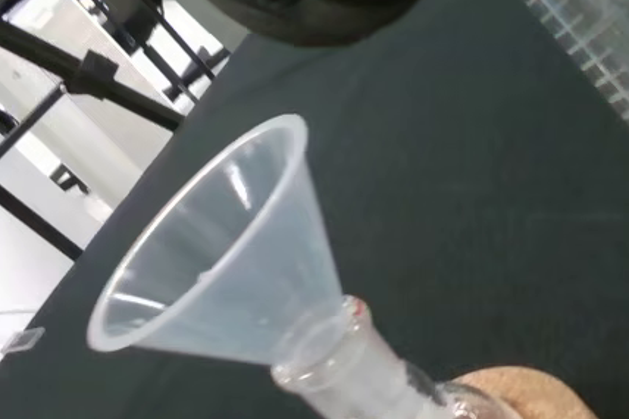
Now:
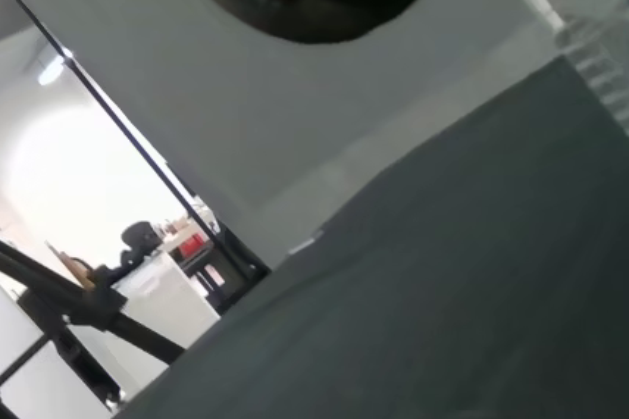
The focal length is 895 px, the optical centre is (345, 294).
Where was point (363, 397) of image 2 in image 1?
[474, 190]
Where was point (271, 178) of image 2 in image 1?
out of view
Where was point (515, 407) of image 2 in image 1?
out of view
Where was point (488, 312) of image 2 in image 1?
[579, 117]
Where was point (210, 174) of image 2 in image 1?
out of view
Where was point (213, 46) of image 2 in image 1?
out of view
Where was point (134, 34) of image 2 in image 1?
out of view
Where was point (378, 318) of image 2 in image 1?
[446, 109]
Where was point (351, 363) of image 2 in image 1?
[439, 155]
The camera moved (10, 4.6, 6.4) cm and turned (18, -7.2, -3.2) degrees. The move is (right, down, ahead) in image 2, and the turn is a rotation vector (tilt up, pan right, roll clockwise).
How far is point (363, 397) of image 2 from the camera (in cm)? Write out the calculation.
Match in image 1: (474, 190)
Lens distortion: small
Without the rotation = (474, 190) rotated by (-18, 7.2, 3.2) degrees = (593, 486)
Parallax in x = 593 - 363 = 230 px
Pixels from centre = 593 - 345 = 248 px
Depth = (focal length * move right - pixels from centre * move ahead) / parallax = (895 * 10 - 248 * 6.4) / 230 = (8950 - 1587.2) / 230 = 7362.8 / 230 = 32.0 cm
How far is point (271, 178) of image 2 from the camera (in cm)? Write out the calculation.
Match in image 1: out of view, so can't triangulate
Depth: about 216.5 cm
